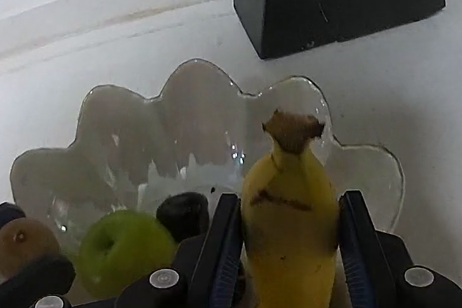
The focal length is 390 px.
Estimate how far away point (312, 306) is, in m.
0.123
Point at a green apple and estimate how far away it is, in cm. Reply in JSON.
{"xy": [126, 244], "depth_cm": 15.3}
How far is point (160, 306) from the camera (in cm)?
6.8
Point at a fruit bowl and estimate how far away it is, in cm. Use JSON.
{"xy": [136, 152], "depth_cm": 20.8}
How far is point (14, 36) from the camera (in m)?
0.327
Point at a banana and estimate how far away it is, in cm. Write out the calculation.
Pixel: (288, 195)
Edges: (242, 219), (337, 222)
Span in pixels = sqrt((337 - 242)^2 + (222 - 219)^2) = 95 px
Physical span: about 2.6 cm
Depth = focal length * physical span / span in pixels = 390 * 2.6 / 95 = 10.7 cm
